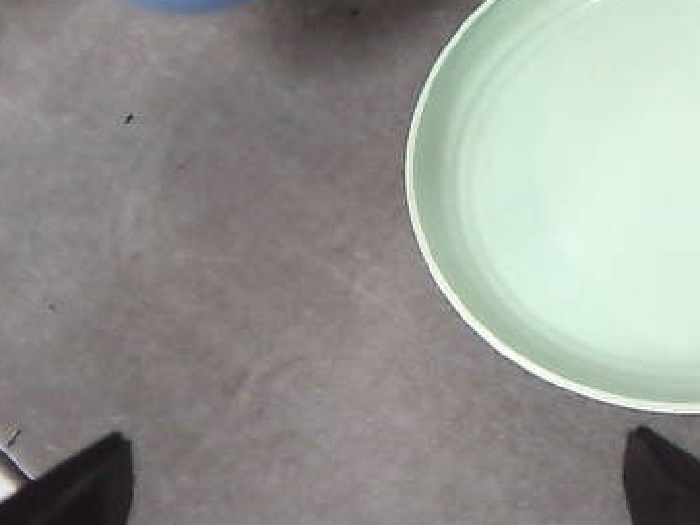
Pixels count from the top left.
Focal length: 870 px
the spot at pixel (x=369, y=297) range from camera - 36.0 centimeters.
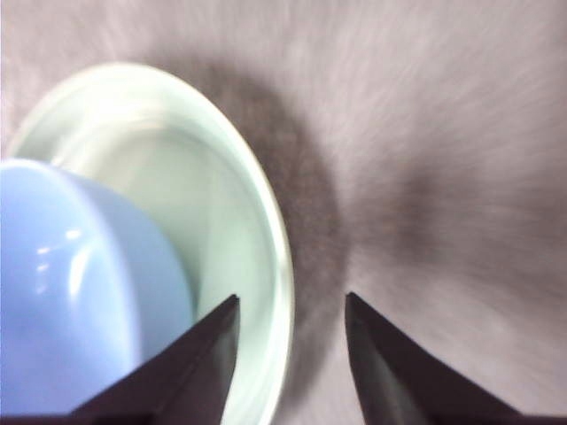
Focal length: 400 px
the spot at pixel (x=458, y=148) range from camera - 14.2 centimeters.
